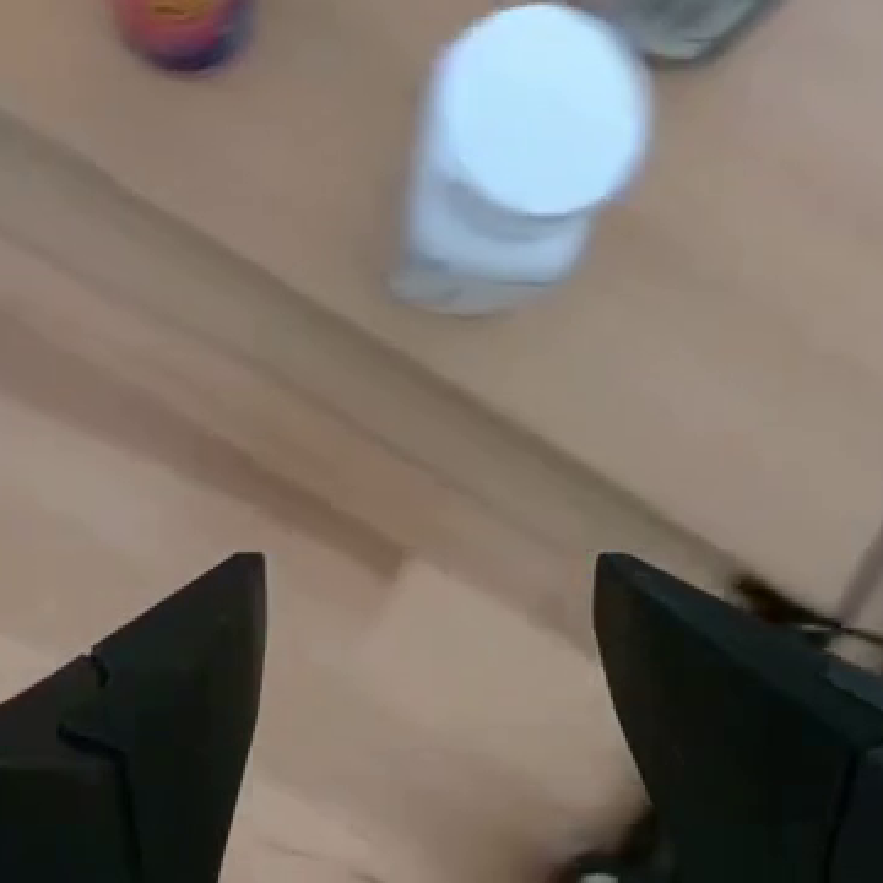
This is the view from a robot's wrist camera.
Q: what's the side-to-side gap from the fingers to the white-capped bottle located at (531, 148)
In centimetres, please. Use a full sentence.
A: The left/right gap between the gripper fingers and the white-capped bottle located at (531, 148) measures 2.0cm to the right.
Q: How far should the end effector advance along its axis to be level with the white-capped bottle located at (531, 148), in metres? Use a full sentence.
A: The forward distance from the fingertips along the tool axis to the white-capped bottle located at (531, 148) is 0.057m.
